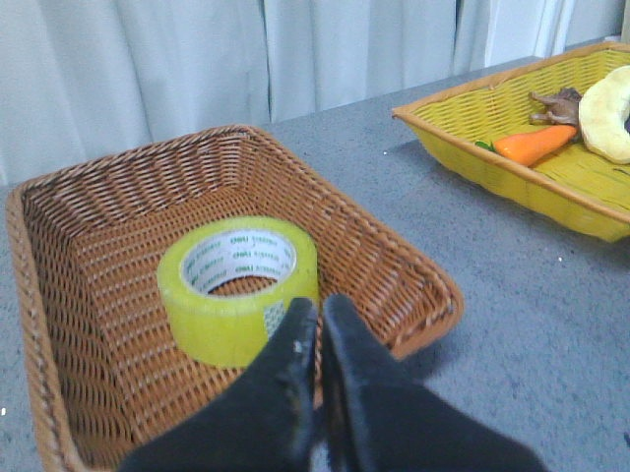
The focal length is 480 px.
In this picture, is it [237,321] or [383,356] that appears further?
[237,321]

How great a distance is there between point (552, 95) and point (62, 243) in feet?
1.905

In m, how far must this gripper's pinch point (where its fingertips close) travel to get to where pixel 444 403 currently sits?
0.052

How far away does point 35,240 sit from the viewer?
38.4cm

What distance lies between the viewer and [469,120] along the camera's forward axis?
0.581 metres

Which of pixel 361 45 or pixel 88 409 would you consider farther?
pixel 361 45

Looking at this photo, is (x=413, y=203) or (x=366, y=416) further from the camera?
(x=413, y=203)

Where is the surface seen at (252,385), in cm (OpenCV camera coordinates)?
(-0.9, 2.5, 7.1)

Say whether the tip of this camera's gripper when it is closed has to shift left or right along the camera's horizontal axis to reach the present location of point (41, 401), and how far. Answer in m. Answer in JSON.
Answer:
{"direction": "left", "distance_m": 0.136}

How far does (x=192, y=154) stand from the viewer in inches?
19.44

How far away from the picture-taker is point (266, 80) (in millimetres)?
638

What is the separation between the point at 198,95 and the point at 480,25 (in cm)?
47.9

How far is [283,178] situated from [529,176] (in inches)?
8.37

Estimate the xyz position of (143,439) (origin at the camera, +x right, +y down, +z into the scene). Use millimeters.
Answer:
(-100, 129, 283)

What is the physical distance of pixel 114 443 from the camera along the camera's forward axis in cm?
26.4

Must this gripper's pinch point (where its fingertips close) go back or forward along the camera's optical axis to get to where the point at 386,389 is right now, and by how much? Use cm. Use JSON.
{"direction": "back", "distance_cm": 4.6}

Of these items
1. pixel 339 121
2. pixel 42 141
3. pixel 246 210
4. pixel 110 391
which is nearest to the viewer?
pixel 110 391

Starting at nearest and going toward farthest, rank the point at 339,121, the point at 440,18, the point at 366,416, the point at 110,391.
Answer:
the point at 366,416, the point at 110,391, the point at 339,121, the point at 440,18

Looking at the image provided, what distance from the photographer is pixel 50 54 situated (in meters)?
0.506

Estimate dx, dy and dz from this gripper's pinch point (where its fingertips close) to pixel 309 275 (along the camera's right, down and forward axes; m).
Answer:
(-0.004, 0.006, 0.203)

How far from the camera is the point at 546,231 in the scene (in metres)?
0.454

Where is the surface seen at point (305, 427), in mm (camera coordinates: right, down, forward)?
(-1, 26, 60)

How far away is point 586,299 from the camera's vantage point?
0.382 m

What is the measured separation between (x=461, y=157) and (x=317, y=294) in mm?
237

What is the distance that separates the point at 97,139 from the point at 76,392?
38.4cm

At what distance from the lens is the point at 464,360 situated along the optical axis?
338mm

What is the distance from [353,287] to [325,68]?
42.8 cm
